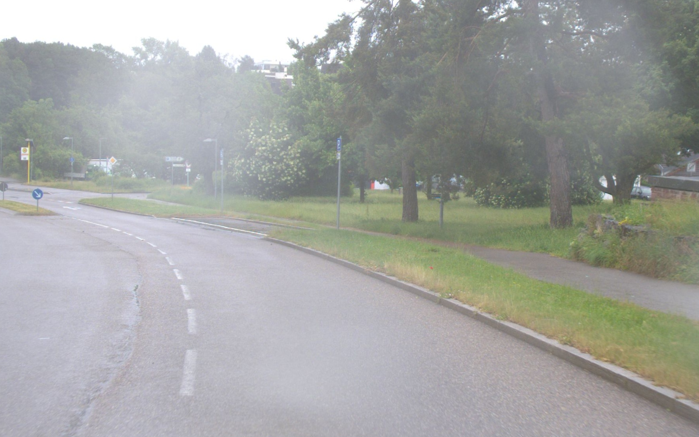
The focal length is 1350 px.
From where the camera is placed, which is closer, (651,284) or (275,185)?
(651,284)

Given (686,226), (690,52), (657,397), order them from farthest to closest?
1. (690,52)
2. (686,226)
3. (657,397)

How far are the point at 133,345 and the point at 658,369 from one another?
5720 mm

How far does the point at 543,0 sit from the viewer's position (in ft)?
128

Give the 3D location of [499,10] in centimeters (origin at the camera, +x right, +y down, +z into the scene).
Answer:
(463, -637, 4176)

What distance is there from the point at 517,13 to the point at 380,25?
41.3 ft

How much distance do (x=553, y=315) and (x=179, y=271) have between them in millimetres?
12039

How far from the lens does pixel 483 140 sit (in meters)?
43.4

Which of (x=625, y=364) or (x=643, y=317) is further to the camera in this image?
(x=643, y=317)

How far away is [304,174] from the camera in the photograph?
253 feet

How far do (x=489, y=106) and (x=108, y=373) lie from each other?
1229 inches

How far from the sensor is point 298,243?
3631 centimetres

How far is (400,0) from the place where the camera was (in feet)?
164

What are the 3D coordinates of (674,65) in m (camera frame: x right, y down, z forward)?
(11.20, -5.24, 46.61)

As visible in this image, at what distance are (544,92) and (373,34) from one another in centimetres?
1387

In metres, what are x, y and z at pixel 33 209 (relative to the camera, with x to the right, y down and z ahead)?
(-17.01, -0.50, 72.59)

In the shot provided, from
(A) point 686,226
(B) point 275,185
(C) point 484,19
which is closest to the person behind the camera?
(A) point 686,226

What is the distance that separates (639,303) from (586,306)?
69.4 inches

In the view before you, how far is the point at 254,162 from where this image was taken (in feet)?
255

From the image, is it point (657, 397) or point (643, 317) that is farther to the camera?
point (643, 317)

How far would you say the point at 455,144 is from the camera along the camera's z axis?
1596 inches

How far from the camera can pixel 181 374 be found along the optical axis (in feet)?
38.0

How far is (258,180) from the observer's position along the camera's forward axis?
7864cm
